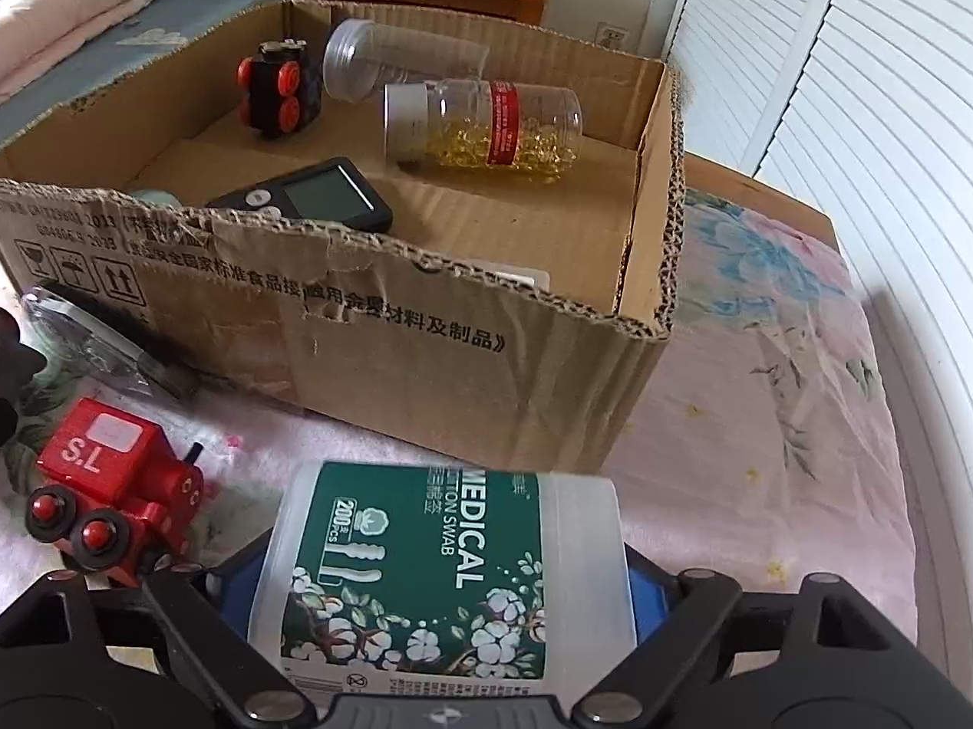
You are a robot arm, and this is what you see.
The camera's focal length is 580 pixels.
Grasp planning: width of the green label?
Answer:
Probably around 0.046 meters.
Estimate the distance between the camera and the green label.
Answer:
0.101 meters or so.
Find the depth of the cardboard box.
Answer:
I'd estimate 0.145 meters.
